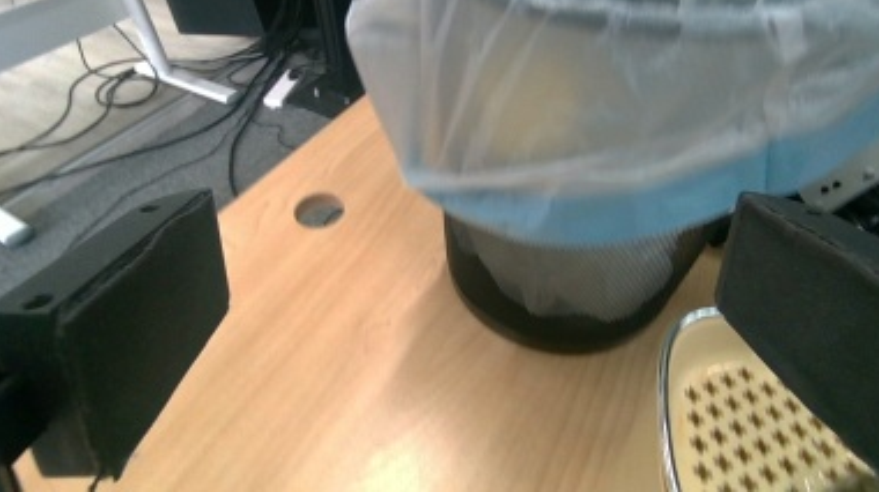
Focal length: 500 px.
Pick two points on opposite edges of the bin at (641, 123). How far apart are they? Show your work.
Physical size ≈ 22.7 cm
Edges: (394, 144), (868, 144)
Size in the image = 868 - 394 = 474 px
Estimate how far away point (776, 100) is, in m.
0.192
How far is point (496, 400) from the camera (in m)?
0.354
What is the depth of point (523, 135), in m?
0.226
